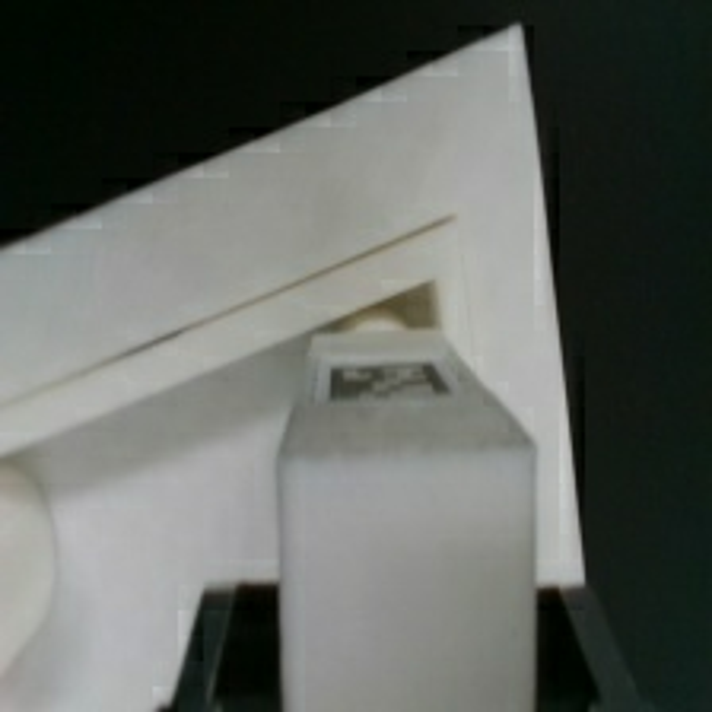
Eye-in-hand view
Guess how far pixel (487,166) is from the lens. 4.6 inches
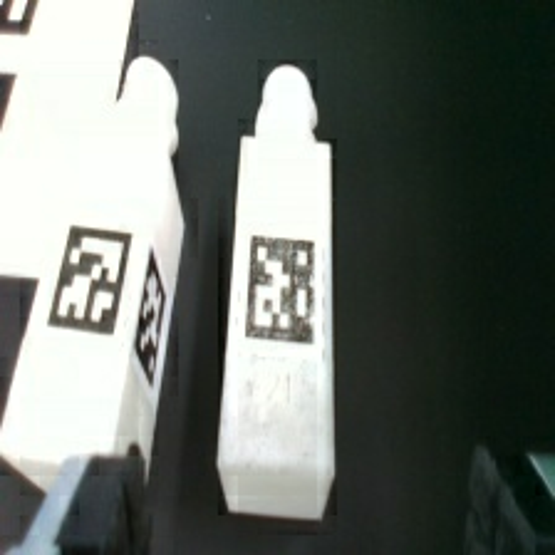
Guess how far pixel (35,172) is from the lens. 6.4 inches
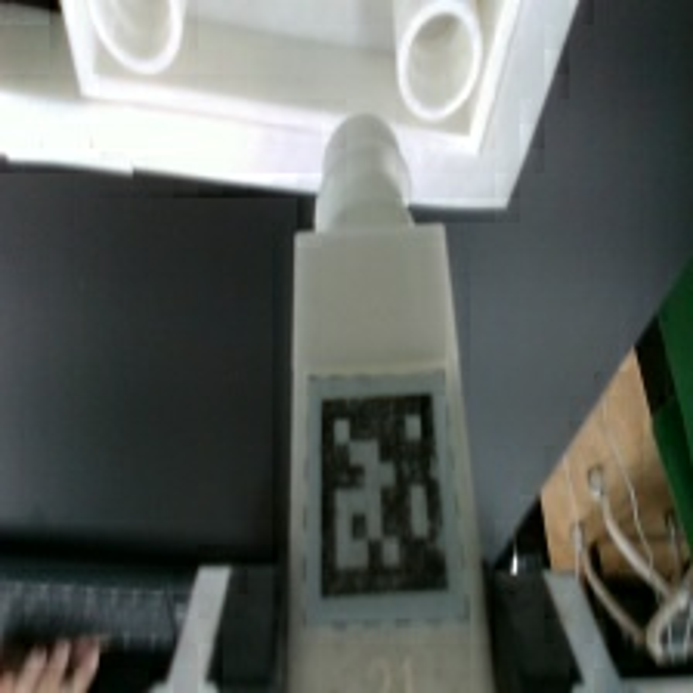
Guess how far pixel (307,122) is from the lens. 8.0 inches
